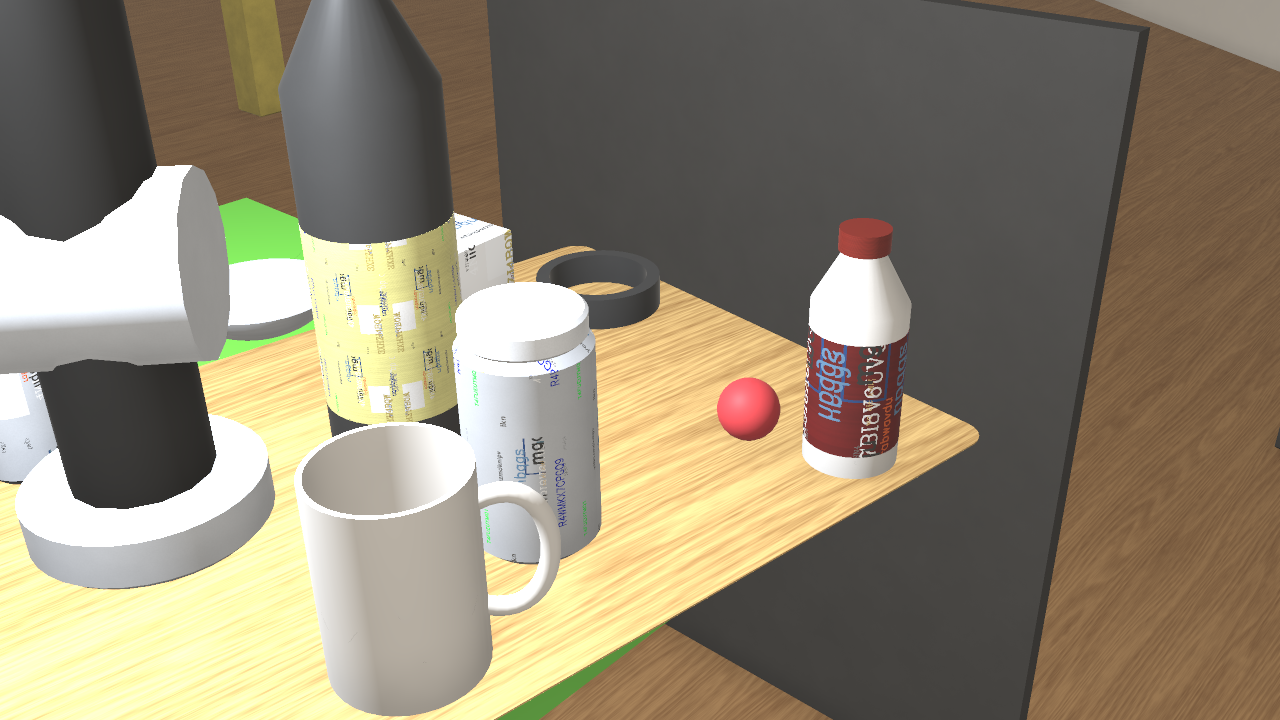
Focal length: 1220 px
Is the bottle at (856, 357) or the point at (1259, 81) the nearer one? the bottle at (856, 357)
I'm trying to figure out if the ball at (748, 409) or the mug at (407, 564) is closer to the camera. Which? the mug
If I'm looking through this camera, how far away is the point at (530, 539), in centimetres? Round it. 65 centimetres
